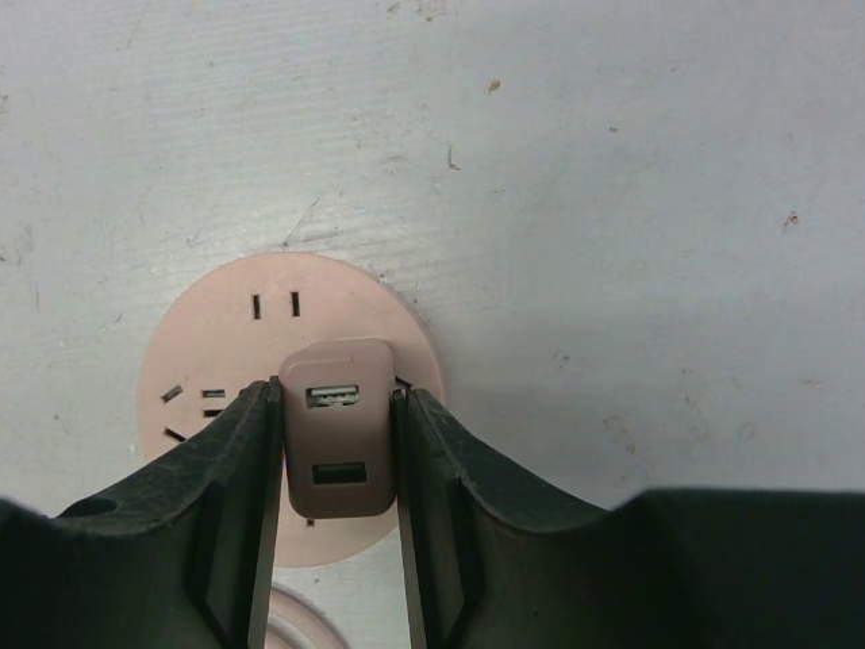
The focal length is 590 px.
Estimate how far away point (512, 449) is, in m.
0.20
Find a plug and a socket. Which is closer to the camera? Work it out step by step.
Plug: pixel (335, 377), depth ≈ 13.5 cm
Socket: pixel (276, 303), depth ≈ 18.4 cm
Compare the depths: 13.5 < 18.4
Closer to the camera: plug
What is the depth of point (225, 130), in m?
0.22
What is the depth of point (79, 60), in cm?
22.6
